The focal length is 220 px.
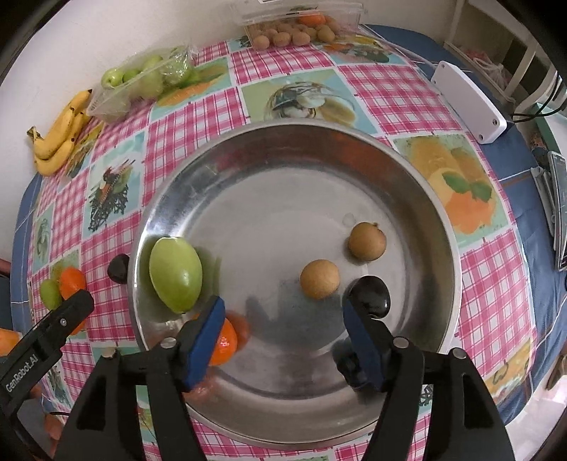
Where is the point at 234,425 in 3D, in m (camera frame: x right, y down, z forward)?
(-0.032, 0.121, 0.105)

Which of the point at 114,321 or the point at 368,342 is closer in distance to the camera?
the point at 368,342

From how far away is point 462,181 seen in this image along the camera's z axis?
0.15 m

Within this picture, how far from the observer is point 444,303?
108mm

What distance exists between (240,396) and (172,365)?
3.80 inches

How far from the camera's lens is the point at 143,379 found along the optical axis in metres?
0.06

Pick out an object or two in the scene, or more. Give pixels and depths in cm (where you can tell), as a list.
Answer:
- orange (223, 340)
- green fruit (175, 275): 12.7 cm
- bowl (418, 184): 12.3 cm
- dark cherry (370, 296): 12.1 cm

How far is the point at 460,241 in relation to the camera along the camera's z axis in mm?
139

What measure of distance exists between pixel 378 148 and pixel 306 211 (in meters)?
0.07

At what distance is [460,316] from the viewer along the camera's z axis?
12.5 cm

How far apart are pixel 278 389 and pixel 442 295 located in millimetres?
132

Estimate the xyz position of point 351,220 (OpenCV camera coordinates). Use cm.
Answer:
(5.1, -1.7, 15.4)

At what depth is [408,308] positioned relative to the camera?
13.2 cm

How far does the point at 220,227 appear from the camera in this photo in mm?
165

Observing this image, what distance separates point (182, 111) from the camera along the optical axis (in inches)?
8.07

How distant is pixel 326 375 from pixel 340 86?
0.27 meters

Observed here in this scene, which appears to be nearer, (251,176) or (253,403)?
(253,403)
